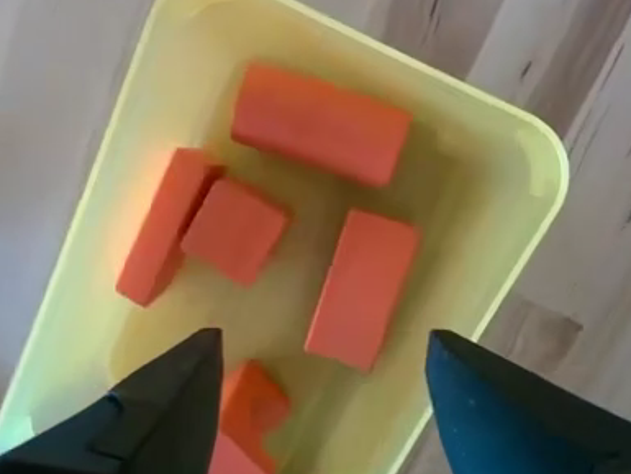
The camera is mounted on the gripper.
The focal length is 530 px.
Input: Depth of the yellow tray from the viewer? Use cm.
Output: 21.0 centimeters
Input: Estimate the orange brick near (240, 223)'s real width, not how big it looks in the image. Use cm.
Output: 3.0 centimeters
